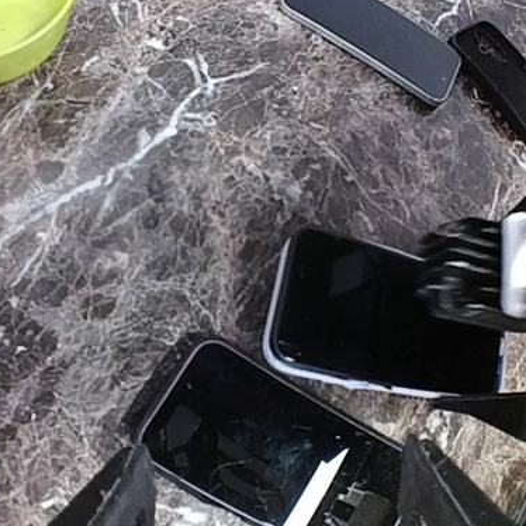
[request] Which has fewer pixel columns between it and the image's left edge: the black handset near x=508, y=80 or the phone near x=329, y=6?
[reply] the phone
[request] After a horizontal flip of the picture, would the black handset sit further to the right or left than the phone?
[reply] left
